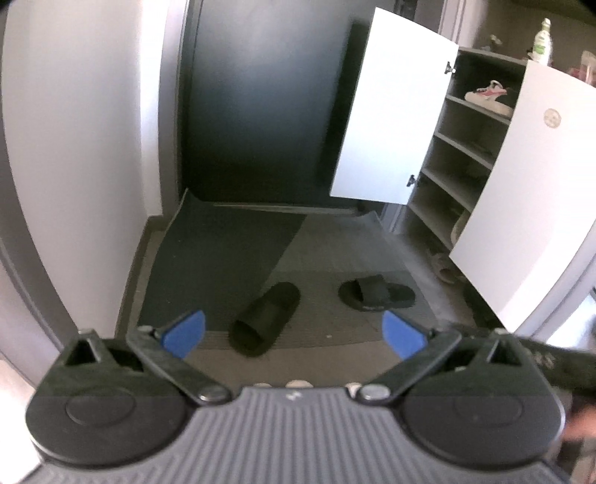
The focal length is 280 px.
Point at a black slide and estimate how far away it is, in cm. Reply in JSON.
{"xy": [255, 330], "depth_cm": 71.4}
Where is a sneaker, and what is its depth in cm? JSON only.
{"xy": [491, 98], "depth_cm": 66.0}
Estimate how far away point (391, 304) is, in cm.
88.6
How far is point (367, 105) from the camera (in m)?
0.89
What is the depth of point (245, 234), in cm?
106.8
